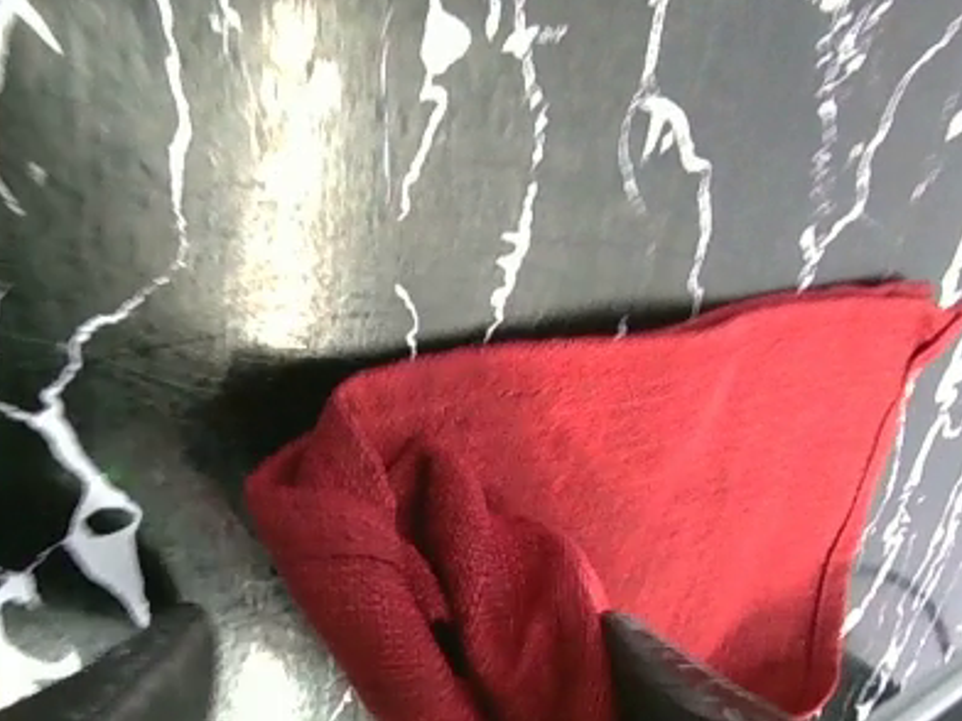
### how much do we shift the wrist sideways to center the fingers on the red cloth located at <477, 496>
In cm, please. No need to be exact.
1 centimeter to the right.

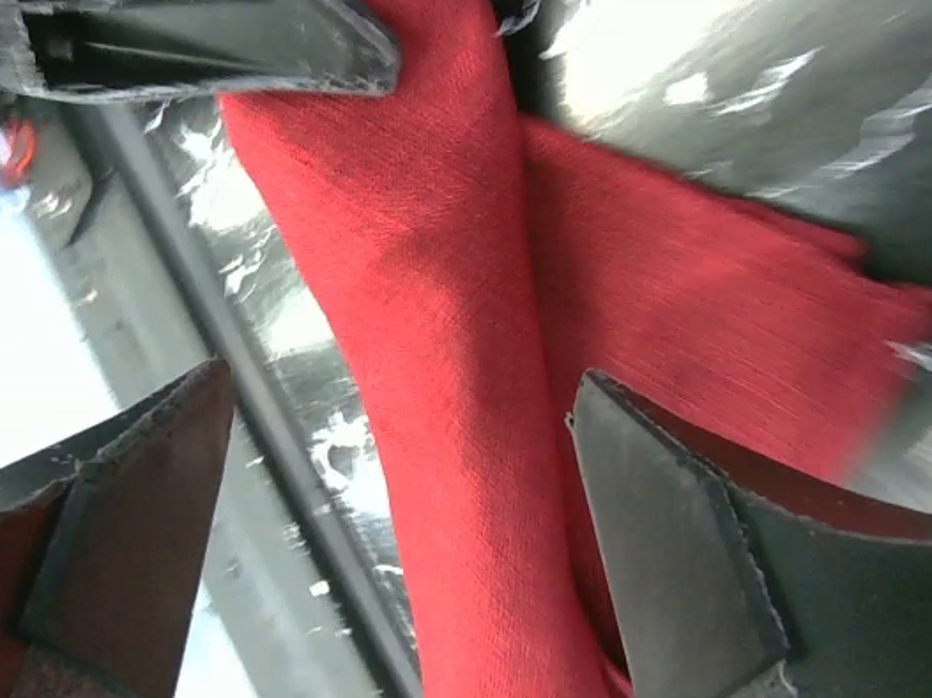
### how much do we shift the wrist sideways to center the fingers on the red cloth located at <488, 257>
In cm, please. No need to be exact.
2 centimeters to the right.

